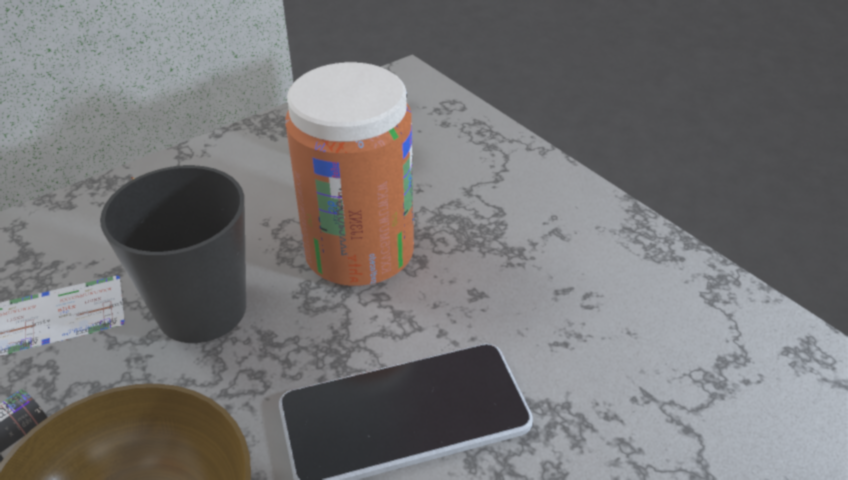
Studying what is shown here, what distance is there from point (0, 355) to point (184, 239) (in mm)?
146

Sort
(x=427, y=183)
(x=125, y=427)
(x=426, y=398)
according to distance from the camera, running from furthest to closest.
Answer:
(x=427, y=183) → (x=426, y=398) → (x=125, y=427)

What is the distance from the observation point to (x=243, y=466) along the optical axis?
0.435 m

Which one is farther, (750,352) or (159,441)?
(750,352)

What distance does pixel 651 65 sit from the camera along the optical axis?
2.687 metres

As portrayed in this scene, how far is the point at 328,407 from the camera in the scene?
502mm

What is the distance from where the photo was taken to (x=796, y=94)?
2546mm

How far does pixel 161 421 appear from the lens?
474 mm

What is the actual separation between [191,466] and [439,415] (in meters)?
0.153

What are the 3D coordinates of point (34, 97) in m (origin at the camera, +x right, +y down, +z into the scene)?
(-0.467, -0.171, 0.946)

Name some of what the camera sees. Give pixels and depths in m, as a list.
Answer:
- cup (177, 219): 0.564 m
- phone (402, 414): 0.498 m

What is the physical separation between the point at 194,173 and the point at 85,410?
6.82 inches

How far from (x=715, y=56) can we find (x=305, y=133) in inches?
99.74

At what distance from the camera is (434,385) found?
1.690 feet

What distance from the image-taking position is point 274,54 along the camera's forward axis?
3.692ft

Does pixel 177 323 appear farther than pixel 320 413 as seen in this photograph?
Yes

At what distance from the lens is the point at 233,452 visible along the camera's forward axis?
449 millimetres

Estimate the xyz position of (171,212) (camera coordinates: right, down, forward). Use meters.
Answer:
(-0.179, -0.019, 0.559)
